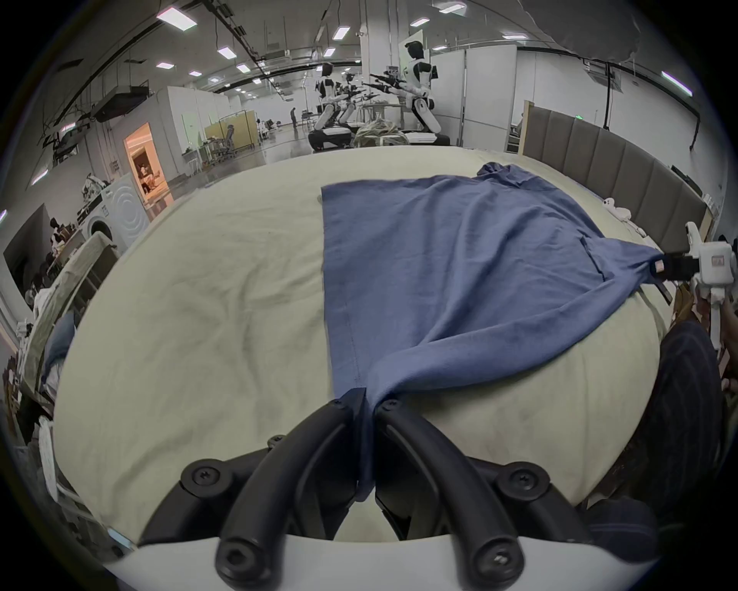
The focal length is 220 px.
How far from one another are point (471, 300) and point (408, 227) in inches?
5.70

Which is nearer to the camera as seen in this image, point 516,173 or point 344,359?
point 344,359

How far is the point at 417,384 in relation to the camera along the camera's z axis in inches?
5.30

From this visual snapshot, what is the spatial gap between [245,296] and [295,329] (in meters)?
0.088

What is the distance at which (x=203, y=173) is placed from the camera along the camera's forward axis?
4041mm

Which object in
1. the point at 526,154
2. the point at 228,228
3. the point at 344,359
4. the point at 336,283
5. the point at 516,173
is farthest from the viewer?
the point at 526,154

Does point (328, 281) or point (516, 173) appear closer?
point (328, 281)

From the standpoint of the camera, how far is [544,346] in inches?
6.14

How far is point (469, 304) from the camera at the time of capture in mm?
186

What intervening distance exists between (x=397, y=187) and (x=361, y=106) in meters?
4.522

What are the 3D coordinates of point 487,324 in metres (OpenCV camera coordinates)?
(0.106, 0.025, 0.176)

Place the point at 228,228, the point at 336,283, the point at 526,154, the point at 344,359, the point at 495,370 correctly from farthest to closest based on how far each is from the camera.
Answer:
the point at 526,154
the point at 228,228
the point at 336,283
the point at 344,359
the point at 495,370

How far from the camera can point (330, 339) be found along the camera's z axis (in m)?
0.191

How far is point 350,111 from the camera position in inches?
141.68

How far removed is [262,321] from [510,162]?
3.630 ft

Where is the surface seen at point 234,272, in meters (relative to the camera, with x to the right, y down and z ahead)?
(-0.186, -0.033, 0.263)

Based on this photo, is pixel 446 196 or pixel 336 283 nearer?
pixel 336 283

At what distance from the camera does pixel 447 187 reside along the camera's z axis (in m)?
0.394

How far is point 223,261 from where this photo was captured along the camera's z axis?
0.930ft

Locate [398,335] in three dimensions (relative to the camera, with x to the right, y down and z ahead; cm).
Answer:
(2.5, 3.4, 18.6)

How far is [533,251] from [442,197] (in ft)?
0.617

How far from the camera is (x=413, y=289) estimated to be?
218mm

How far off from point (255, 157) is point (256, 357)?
556.2 cm
